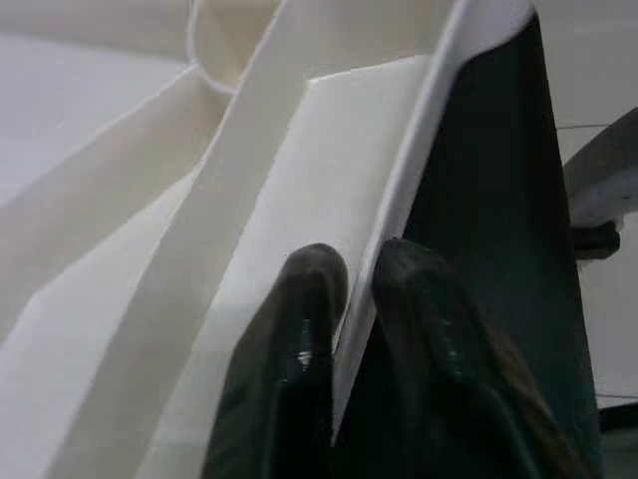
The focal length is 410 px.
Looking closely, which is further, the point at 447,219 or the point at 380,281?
the point at 447,219

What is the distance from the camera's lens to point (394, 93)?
154 mm

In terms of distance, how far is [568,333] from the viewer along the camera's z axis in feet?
0.381

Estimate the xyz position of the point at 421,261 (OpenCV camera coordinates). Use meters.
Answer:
(0.019, 0.005, 0.079)

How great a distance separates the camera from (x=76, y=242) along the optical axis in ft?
0.514

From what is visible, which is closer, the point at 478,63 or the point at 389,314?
the point at 389,314

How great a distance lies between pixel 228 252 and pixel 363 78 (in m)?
0.087

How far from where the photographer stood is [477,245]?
0.128 m

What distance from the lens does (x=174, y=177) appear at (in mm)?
162

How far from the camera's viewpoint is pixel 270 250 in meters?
0.138

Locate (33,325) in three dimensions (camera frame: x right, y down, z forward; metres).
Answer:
(-0.113, 0.036, 0.154)

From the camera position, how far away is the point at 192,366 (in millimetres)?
125

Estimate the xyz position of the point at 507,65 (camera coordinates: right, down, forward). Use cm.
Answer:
(6.6, -6.1, 14.6)

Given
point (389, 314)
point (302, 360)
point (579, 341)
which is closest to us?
point (302, 360)

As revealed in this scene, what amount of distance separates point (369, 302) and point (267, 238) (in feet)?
0.182

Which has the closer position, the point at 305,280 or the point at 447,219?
the point at 305,280

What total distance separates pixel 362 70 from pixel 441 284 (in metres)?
0.118

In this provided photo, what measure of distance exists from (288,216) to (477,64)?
0.087m

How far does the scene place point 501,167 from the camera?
136 millimetres

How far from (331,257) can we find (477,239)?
0.064m

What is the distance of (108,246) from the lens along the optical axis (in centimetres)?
15.7

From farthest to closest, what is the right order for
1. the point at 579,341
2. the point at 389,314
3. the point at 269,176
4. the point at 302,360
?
the point at 269,176
the point at 579,341
the point at 389,314
the point at 302,360

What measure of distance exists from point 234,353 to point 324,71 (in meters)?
0.129
